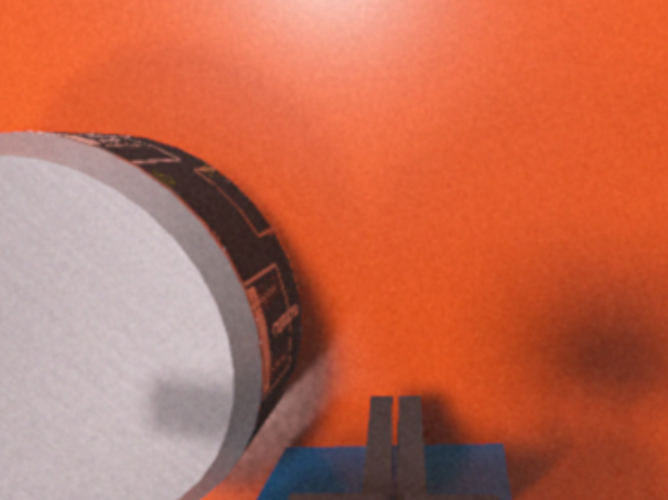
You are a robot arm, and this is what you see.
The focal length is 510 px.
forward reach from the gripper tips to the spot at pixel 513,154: 2.3 centimetres.
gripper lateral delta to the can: Left: 5.9 centimetres.
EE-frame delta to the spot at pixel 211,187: Left: 3.8 centimetres, up: 5.2 centimetres, forward: 1.3 centimetres.
